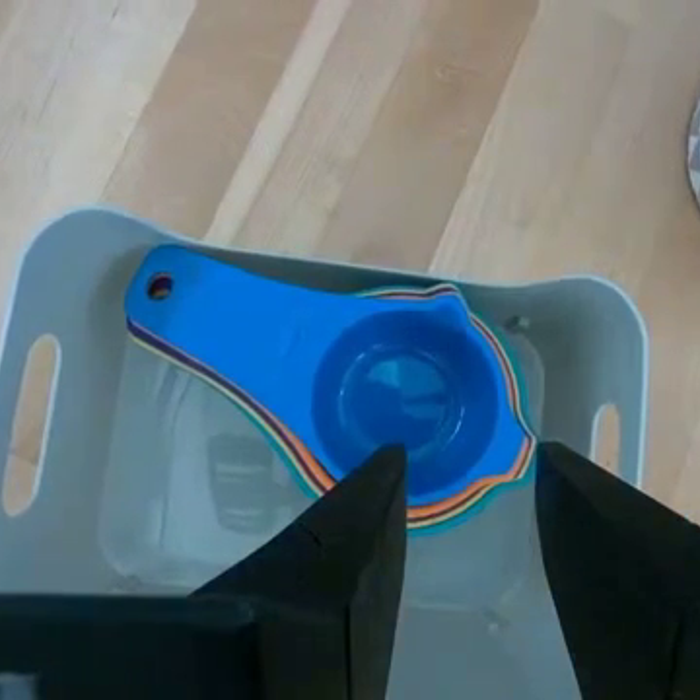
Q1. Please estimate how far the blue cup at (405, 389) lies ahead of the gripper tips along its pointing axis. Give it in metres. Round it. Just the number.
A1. 0.10

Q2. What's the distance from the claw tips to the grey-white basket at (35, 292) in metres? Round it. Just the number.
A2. 0.15

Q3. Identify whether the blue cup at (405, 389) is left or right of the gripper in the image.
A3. left

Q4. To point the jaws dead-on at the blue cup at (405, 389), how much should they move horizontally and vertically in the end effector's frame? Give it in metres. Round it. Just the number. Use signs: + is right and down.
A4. [-0.01, 0.03]

